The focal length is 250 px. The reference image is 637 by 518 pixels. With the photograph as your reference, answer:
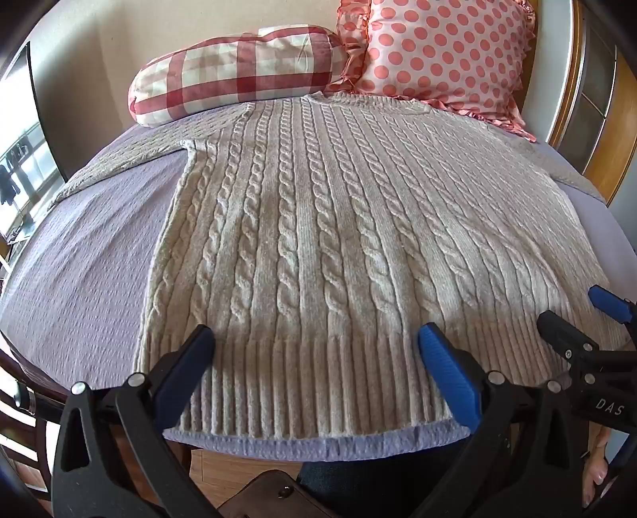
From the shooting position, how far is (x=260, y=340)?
108mm

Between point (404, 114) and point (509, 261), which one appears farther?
point (404, 114)

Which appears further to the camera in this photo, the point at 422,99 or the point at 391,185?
the point at 422,99

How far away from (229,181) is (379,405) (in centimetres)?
19.2

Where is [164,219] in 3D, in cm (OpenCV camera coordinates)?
(-12.7, -3.5, 17.4)

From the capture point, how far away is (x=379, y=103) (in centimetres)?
35.3

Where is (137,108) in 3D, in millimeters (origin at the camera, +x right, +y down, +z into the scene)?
(-341, -290, 299)

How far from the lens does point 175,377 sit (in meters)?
0.069

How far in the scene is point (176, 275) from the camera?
0.127 m

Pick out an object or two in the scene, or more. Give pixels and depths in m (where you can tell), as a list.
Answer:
- lilac bedspread (80,279)
- checked pillow (235,68): 0.301 m
- bed (80,255)
- cream cable-knit sweater (319,239)
- dotted pillow (446,52)

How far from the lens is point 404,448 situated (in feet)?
0.268

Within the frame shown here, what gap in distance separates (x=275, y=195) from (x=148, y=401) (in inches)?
6.05

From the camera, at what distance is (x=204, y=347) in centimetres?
9.4

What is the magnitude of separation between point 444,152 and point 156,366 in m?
0.310

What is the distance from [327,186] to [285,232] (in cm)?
5.7

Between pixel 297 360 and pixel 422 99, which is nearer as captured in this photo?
pixel 297 360

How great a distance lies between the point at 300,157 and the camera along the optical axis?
0.695 ft

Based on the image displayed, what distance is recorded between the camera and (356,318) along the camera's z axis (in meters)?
0.115
